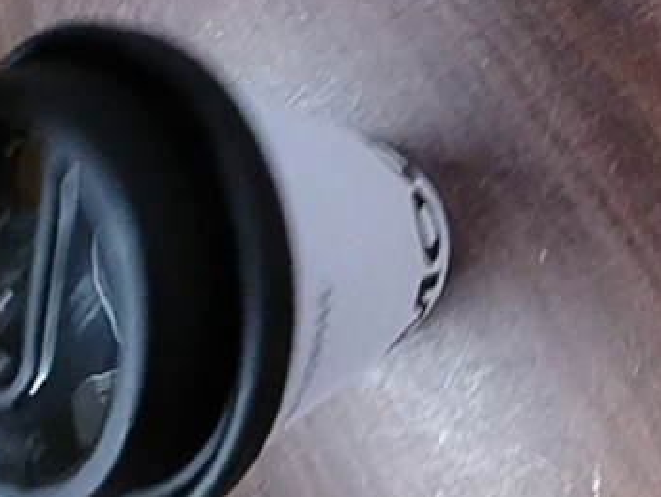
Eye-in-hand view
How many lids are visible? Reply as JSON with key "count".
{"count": 1}
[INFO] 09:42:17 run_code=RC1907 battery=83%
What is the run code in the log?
The run code is RC1907.
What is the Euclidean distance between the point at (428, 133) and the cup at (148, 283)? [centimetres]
A string stretched from the point at (428, 133) to the cup at (148, 283) would measure 12.6 cm.
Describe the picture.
A pale cup with a black lid is seen from above on a scuffed brownish-grey surface.
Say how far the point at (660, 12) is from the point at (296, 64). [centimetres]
The Euclidean distance from the point at (660, 12) to the point at (296, 64) measures 11.3 cm.
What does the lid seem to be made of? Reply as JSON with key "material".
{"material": "plastic"}
